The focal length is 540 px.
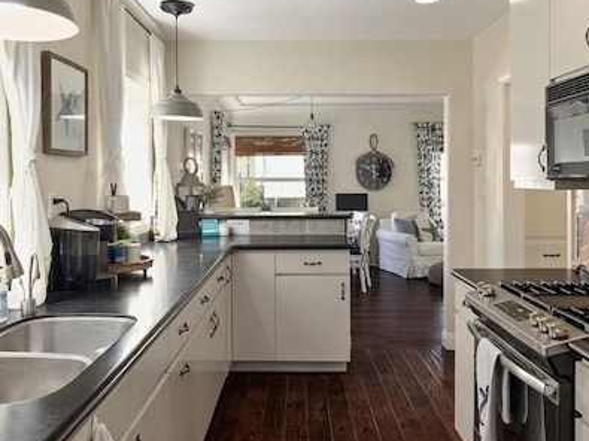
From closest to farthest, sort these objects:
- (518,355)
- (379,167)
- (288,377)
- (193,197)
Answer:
1. (518,355)
2. (288,377)
3. (193,197)
4. (379,167)

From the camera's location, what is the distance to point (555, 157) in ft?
7.01

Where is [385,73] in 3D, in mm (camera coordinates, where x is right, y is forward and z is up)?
(719, 4248, 1166)

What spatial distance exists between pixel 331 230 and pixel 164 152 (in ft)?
4.87

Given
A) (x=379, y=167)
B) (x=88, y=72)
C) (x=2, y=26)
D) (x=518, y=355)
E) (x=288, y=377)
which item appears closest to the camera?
(x=2, y=26)

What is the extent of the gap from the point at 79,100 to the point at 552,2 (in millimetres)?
2205

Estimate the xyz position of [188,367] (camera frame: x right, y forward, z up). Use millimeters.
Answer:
(-442, 2265, -610)

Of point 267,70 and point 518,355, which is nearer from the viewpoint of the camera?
point 518,355

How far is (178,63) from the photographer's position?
4216 millimetres

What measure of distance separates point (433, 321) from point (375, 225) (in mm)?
3336

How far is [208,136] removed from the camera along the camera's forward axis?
26.2 feet

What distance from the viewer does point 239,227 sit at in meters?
4.48

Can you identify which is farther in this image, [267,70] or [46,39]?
[267,70]

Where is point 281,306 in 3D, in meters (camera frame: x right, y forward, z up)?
(-0.09, 3.70, -0.58)

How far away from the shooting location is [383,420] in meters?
3.06

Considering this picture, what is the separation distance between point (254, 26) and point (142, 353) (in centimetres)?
294

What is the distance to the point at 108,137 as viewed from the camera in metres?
2.95

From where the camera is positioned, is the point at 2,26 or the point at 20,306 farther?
the point at 20,306

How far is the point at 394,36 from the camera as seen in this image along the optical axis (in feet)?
13.6

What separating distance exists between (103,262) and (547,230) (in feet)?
9.99

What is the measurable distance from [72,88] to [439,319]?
156 inches

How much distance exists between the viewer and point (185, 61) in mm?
4220

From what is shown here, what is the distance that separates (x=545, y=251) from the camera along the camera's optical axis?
388 cm
